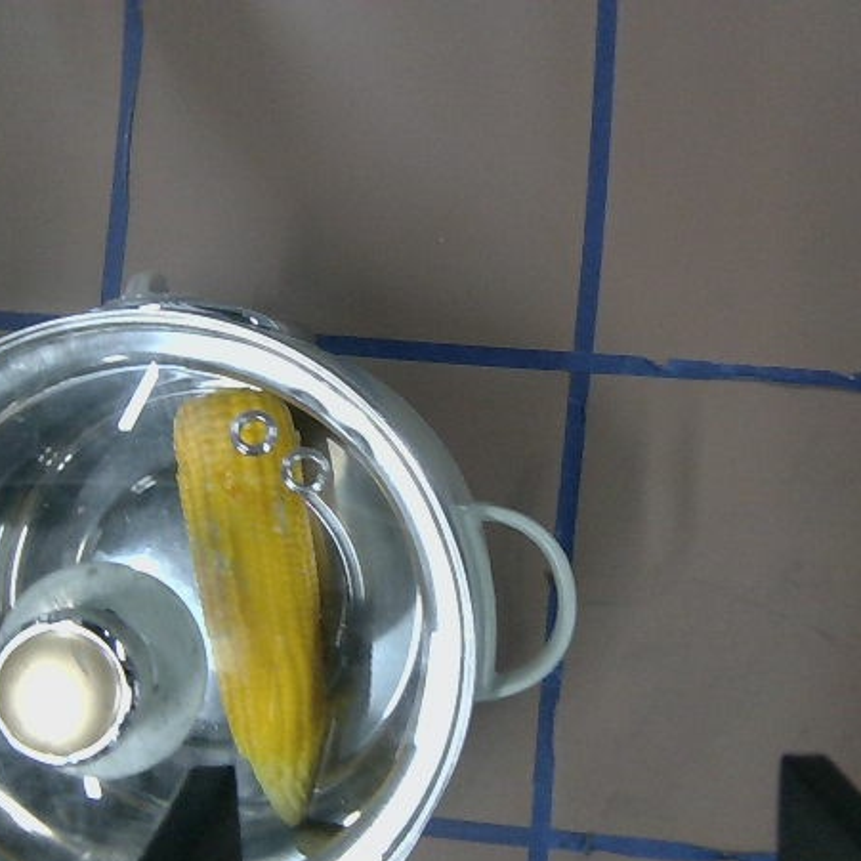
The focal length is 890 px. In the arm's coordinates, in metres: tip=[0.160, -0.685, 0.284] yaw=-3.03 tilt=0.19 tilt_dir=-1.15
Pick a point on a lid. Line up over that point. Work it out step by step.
Lid: at (37, 629)
Going straight down, the gripper lands at: (499, 645)
Error right in the picture ≈ -0.134 m
Error up in the picture ≈ 0.018 m
Picture right, in the arm's axes = (cos(yaw), sin(yaw)) = (cos(-3.03), sin(-3.03)) = (-0.994, -0.111)
Picture up, in the arm's axes = (-sin(yaw), cos(yaw)) = (0.111, -0.994)
Move = error right × picture right + error up × picture up = -0.134 × (-0.994, -0.111) + 0.018 × (0.111, -0.994) = (0.135, -0.003) m
New position = tip + move = (0.160, -0.685) + (0.135, -0.003) = (0.295, -0.688) m
Distance to move = √(0.135² + (-0.003)²) = 0.135 m
Lined up to begin with (within 0.02 m)? 0.135 ≥ 0.02, so no
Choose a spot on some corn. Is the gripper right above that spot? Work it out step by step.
Corn: at (249, 525)
Going straight down, the gripper lands at: (499, 645)
Error right in the picture ≈ -0.098 m
Error up in the picture ≈ 0.046 m
Picture right, in the arm's axes = (cos(yaw), sin(yaw)) = (cos(-3.03), sin(-3.03)) = (-0.994, -0.111)
Picture up, in the arm's axes = (-sin(yaw), cos(yaw)) = (0.111, -0.994)
Move = error right × picture right + error up × picture up = -0.098 × (-0.994, -0.111) + 0.046 × (0.111, -0.994) = (0.103, -0.035) m
New position = tip + move = (0.160, -0.685) + (0.103, -0.035) = (0.263, -0.720) m
Distance to move = √(0.103² + (-0.035)²) = 0.109 m
Lined up (within 0.02 m)? 0.109 ≥ 0.02, so no
